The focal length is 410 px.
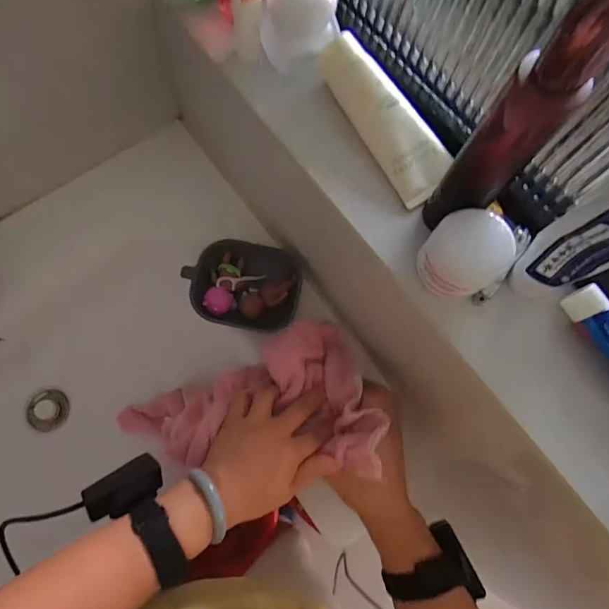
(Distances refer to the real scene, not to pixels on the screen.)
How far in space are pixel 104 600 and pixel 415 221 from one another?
0.386 metres

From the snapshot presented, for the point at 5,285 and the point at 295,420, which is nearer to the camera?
the point at 295,420

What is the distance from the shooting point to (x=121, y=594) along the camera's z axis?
0.268 meters

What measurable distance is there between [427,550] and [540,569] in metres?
0.145

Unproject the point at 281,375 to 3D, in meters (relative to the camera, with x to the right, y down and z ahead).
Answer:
(-0.026, 0.076, 0.419)

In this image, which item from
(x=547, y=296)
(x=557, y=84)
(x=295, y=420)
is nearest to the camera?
(x=557, y=84)

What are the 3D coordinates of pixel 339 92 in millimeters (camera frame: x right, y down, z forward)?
(26, -183, 387)

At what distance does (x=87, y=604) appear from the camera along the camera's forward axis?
0.253 metres

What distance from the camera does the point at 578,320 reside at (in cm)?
34.1

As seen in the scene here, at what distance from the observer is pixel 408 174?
37.3 centimetres

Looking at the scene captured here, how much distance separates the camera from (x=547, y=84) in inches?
9.73

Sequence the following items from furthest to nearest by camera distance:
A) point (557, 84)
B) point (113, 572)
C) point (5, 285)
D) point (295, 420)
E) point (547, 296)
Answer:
1. point (5, 285)
2. point (295, 420)
3. point (547, 296)
4. point (113, 572)
5. point (557, 84)

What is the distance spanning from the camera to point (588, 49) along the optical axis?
0.753 ft

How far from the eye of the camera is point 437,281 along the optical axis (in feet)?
1.082

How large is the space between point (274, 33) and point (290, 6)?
0.023 meters

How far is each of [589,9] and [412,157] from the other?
16.2 centimetres

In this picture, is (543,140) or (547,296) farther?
(547,296)

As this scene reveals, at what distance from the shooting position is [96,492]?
31.9cm

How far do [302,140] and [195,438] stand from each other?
0.990 ft

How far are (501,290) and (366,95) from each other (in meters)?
0.198

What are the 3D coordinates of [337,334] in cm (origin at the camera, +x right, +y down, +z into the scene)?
(3.4, 3.8, 47.1)

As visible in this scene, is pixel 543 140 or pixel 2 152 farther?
pixel 2 152

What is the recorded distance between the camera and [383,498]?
1.213 ft
